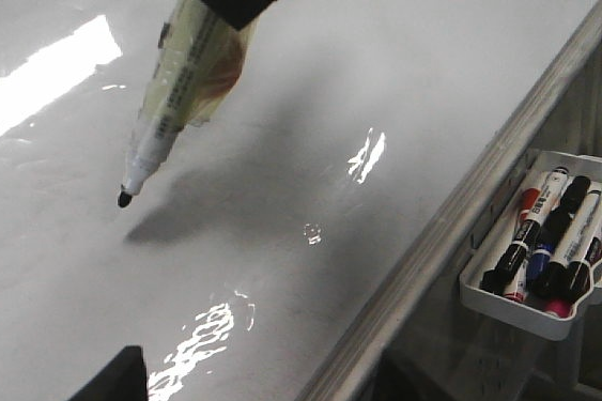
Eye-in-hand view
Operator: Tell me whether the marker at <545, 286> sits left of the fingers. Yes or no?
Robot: no
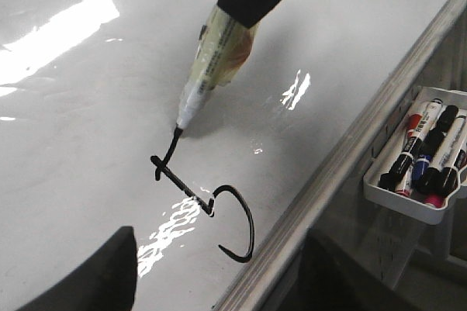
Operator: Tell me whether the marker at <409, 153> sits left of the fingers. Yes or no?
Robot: no
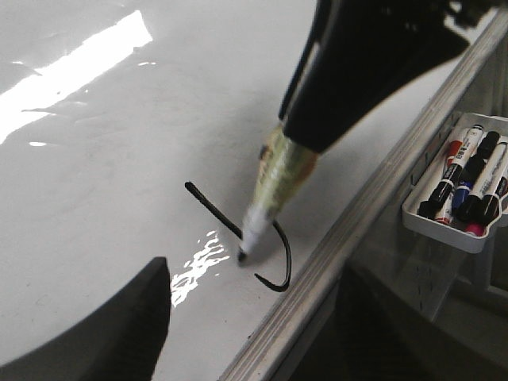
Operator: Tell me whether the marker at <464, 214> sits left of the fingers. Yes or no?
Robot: no
